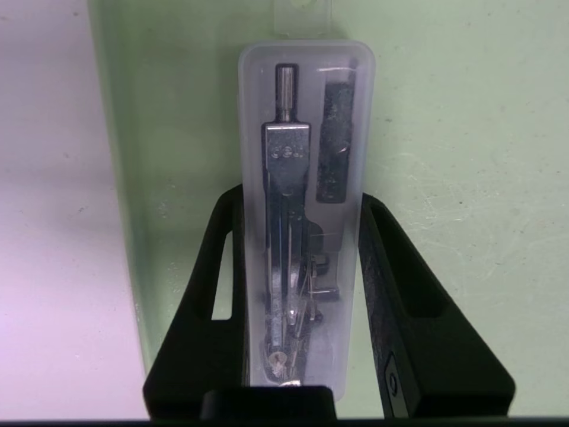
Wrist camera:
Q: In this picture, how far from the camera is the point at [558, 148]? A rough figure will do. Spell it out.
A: twelve centimetres
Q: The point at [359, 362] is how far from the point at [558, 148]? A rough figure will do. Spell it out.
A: ten centimetres
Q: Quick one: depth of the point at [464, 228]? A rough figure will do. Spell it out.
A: thirteen centimetres
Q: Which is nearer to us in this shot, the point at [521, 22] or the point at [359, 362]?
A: the point at [521, 22]
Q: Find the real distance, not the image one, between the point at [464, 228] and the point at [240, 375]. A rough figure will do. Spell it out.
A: nine centimetres
